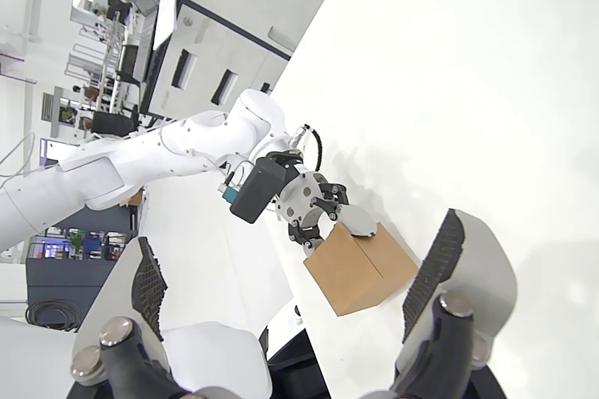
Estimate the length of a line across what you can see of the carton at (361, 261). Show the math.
Physical size ~ 11.5 cm
Opposite edges: (320, 287), (397, 239)
Apparent size = sqrt((397 - 320)**2 + (287 - 239)**2) = 91 px
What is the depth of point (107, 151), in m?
0.446
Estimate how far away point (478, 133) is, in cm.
33.3
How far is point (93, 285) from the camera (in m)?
3.791
